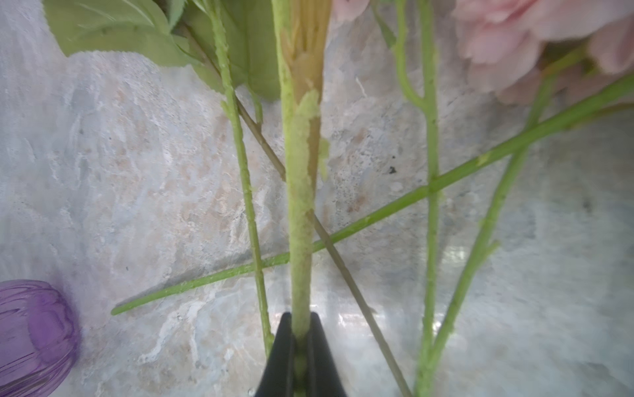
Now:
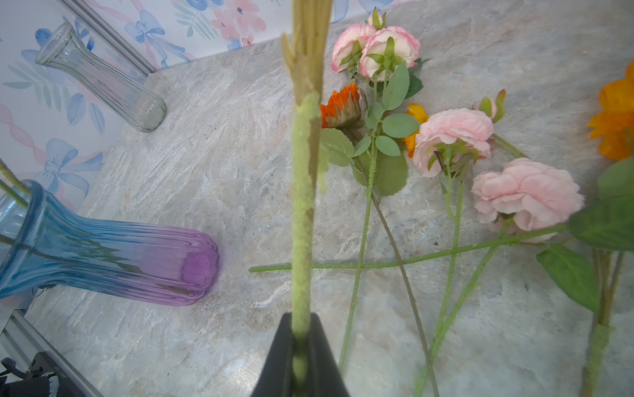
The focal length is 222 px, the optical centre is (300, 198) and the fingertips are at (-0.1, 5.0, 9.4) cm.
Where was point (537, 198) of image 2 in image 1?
out of view
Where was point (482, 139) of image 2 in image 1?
out of view
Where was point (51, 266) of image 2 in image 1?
out of view
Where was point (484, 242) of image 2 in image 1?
[496, 143]
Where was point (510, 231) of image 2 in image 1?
[554, 89]
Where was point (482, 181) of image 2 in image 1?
out of view
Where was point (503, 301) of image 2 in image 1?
[540, 250]
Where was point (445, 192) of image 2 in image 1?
[393, 42]
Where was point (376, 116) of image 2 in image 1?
out of view
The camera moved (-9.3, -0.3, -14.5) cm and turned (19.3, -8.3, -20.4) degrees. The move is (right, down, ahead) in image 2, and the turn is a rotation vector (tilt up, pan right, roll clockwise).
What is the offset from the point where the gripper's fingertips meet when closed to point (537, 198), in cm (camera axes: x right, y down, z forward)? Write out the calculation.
Match in image 1: out of view, so can't triangulate
Depth ≈ 19.2 cm
Right of the camera = (x − centre x) × depth ÷ focal length = (537 − 300) × 19.2 ÷ 222 = 20.5 cm
Down from the camera = (y − centre y) × depth ÷ focal length = (198 − 198) × 19.2 ÷ 222 = 0.0 cm
From the fingertips = (right, down, depth) − fingertips = (20.5, 0.0, 19.2) − (-0.1, 5.0, 9.4) = (20.6, -5.0, 9.8) cm
Is that point where the fingertips would close? no
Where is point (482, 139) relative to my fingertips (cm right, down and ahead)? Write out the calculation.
Match in image 1: out of view, so can't triangulate
Depth ≈ 22.4 cm
Right of the camera ≈ 18.6 cm
Down from the camera ≈ -5.6 cm
From the fingertips = (right, down, depth) − fingertips = (18.6, -5.6, 22.4) − (-0.1, 5.0, 9.4) = (18.7, -10.6, 13.0) cm
Is that point where the fingertips would close? no
